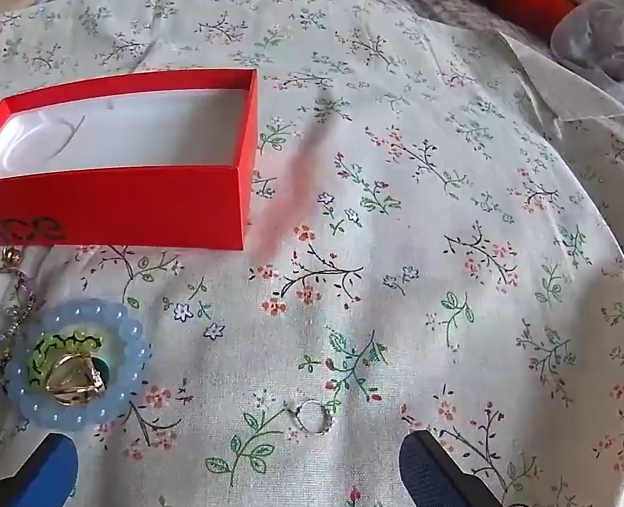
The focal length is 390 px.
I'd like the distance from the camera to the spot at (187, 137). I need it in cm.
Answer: 19.1
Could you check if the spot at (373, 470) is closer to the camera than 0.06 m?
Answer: Nope.
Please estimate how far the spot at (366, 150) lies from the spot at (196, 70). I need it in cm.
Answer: 12.6
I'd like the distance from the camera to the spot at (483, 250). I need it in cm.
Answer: 23.2
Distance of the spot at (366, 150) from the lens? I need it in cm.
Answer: 26.7
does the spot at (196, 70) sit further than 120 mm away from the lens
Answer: Yep.
